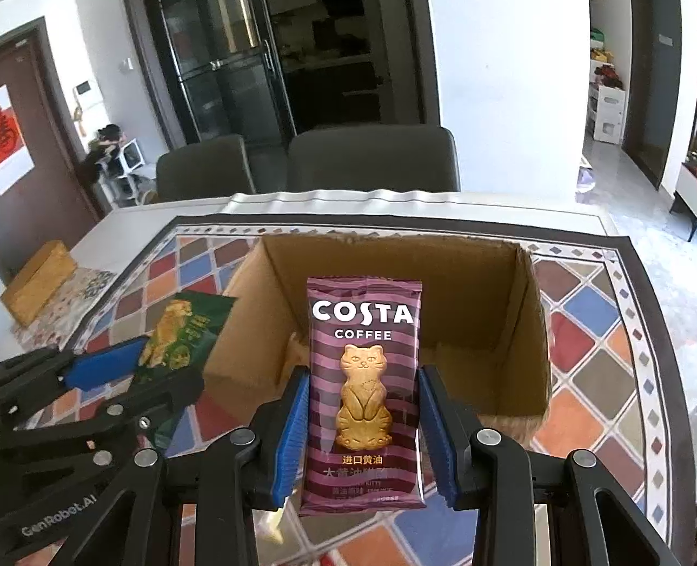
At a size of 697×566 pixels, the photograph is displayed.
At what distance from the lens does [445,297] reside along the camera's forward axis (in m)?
0.286

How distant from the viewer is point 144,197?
1.731m

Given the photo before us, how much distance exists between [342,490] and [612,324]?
1.288ft

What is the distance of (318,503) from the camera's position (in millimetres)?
97

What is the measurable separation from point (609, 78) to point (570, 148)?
231.1 centimetres

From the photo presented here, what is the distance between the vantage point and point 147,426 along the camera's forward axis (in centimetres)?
10.9

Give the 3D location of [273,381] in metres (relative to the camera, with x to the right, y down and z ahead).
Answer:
(-0.077, 0.100, 0.326)

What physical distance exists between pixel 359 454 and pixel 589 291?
0.412m

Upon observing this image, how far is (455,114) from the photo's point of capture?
1127 mm

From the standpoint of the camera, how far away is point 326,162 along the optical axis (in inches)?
26.50

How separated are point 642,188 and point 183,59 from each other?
3.242 metres

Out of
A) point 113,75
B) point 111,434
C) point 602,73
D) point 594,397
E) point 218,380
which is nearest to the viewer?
point 111,434

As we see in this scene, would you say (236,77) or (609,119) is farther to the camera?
(609,119)

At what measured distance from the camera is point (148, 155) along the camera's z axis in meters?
1.768

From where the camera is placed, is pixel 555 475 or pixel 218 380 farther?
pixel 218 380

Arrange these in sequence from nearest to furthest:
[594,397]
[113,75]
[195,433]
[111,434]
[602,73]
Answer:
[111,434], [594,397], [195,433], [113,75], [602,73]

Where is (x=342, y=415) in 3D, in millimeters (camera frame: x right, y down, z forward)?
(-2, 45, 106)

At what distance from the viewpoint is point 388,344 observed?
4.46 inches

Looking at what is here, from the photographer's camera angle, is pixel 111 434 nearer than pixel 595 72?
Yes

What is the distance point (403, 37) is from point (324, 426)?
57.78 inches

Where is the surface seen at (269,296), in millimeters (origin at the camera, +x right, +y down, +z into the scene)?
(-76, 13, 317)

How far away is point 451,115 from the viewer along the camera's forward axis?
113.6 centimetres

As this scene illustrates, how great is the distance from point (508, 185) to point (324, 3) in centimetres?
289.2
